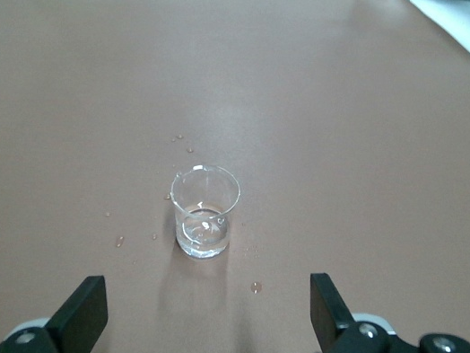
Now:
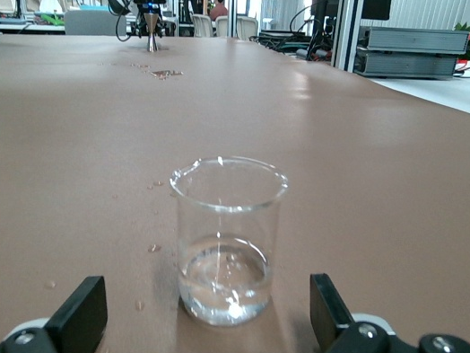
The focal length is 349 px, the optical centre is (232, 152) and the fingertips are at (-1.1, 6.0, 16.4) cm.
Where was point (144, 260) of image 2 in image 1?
[161, 206]
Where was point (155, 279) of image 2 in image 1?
[166, 220]
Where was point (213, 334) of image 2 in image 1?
[190, 262]
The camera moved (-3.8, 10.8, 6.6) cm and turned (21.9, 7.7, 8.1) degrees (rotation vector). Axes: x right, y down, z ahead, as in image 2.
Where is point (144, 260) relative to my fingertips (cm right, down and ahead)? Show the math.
Same point in image 1: (161, 206)
Lens distortion: small
With the camera's turn undone = (161, 206) rotated by (-21.9, -7.7, -8.1) degrees = (115, 381)
Shift in y = 381 - 260 = 121 px
Pixels from centre = 381 - 152 = 229 px
Depth = (focal length * move down - pixels from centre * move ahead) / shift = (349 * 10.8 - 229 * 6.6) / 121 = (3769.2 - 1511.4) / 121 = 2257.8 / 121 = 18.7 cm
Right of the camera = (x - centre x) * depth / focal length = (144 - 232) * 18.7 / 349 = -4.7 cm
Down from the camera = (y - centre y) * depth / focal length = (260 - 152) * 18.7 / 349 = 5.8 cm
From the fingertips = (right, down, depth) - fingertips = (-4.7, 5.8, 18.7) - (-1.1, 6.0, 16.4) = (-3.6, -0.2, 2.3) cm
If I closed now, would that point be between the fingertips? no
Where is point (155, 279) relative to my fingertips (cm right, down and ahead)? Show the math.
Same point in image 1: (166, 220)
Lens distortion: small
With the camera's turn undone = (166, 220) rotated by (-21.9, -7.7, -8.1) degrees = (122, 399)
Shift in y = 399 - 279 = 120 px
Pixels from centre = 399 - 152 = 247 px
Depth = (focal length * move down - pixels from centre * move ahead) / shift = (349 * 10.8 - 247 * 6.6) / 120 = (3769.2 - 1630.2) / 120 = 2139 / 120 = 17.8 cm
Right of the camera = (x - centre x) * depth / focal length = (155 - 232) * 17.8 / 349 = -3.9 cm
Down from the camera = (y - centre y) * depth / focal length = (279 - 152) * 17.8 / 349 = 6.5 cm
From the fingertips = (right, down, depth) - fingertips = (-3.9, 6.5, 17.8) - (-1.1, 6.0, 16.4) = (-2.8, 0.5, 1.4) cm
If I closed now, would that point be between the fingertips? maybe
